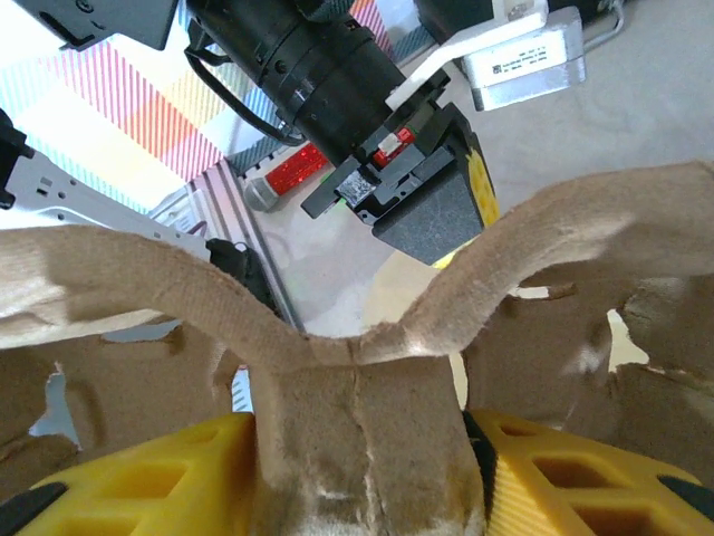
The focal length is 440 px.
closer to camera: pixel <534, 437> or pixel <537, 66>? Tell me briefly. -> Pixel <534, 437>.
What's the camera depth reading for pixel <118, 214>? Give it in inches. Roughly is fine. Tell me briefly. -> Its depth is about 16in.
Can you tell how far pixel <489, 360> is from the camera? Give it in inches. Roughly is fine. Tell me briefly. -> Its depth is about 4in.
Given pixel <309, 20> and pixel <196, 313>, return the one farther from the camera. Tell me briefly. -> Pixel <309, 20> is more distant.
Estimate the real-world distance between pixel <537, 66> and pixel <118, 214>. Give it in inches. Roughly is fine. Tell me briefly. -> Approximately 15in.
